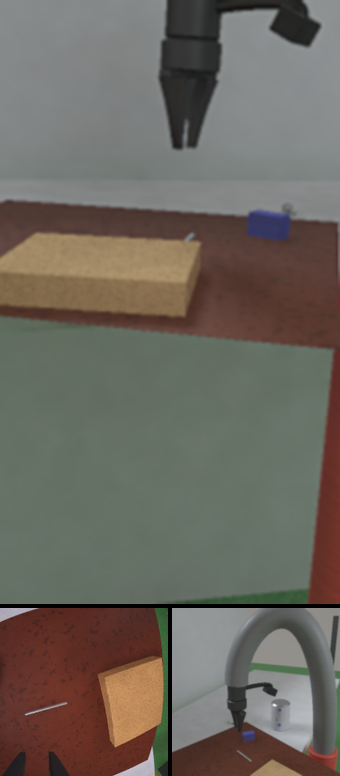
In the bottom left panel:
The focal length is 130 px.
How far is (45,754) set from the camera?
0.237 metres

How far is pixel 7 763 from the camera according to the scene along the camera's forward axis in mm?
217

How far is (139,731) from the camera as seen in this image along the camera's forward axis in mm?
259

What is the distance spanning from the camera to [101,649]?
0.206 metres

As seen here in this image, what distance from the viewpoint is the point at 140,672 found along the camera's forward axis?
8.30 inches

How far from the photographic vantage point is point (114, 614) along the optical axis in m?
0.194

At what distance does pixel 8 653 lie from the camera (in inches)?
6.37

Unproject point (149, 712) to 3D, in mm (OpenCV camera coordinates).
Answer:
(140, 36, 249)

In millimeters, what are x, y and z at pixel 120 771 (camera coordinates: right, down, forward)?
(131, 234, 344)

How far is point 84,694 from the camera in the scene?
22.0 centimetres

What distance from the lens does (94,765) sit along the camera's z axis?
0.292 m

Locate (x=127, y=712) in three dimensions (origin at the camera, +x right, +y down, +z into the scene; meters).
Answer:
(0.081, 0.034, 0.229)
